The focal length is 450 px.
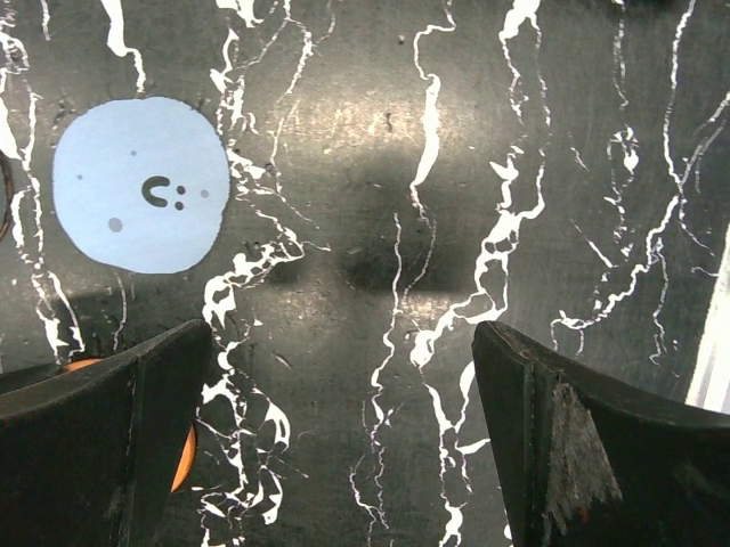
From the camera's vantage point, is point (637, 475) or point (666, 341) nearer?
point (637, 475)

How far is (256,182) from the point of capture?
0.693ft

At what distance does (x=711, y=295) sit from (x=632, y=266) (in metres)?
0.043

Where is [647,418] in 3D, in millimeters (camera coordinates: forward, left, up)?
(63, -40, -20)

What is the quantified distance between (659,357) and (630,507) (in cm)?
19.5

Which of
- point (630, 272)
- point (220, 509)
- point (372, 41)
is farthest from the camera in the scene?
point (220, 509)

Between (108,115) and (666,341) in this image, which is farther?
(666,341)

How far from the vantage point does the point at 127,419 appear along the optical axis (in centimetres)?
9.3

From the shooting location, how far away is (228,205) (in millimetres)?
214

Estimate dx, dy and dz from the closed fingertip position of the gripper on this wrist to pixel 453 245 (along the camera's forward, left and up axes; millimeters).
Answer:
(67, -50, 32)

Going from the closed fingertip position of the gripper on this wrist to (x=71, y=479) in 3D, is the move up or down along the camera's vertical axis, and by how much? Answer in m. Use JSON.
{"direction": "down", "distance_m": 0.017}

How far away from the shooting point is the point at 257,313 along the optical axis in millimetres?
227

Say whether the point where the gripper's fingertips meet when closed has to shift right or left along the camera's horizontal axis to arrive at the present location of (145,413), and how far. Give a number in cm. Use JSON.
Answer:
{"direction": "left", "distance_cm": 4.2}

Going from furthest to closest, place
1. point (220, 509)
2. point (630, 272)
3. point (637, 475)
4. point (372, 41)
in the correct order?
point (220, 509), point (630, 272), point (372, 41), point (637, 475)

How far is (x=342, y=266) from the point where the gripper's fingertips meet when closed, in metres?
0.074

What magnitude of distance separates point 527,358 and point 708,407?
0.653 feet

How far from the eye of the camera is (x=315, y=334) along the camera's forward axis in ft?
0.752

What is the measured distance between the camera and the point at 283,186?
0.211m

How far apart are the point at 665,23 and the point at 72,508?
0.258 m

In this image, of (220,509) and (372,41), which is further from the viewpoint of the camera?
(220,509)

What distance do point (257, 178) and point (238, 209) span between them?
1.7 centimetres

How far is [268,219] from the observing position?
0.706 ft

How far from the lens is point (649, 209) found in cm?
20.9

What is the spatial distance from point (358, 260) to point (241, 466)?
13.6cm

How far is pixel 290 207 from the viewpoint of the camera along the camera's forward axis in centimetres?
21.4

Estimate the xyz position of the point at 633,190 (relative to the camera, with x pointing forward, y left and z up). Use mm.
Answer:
(207, -125, 41)

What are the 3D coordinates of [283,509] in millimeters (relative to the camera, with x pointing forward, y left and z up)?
(257, 47, -134)
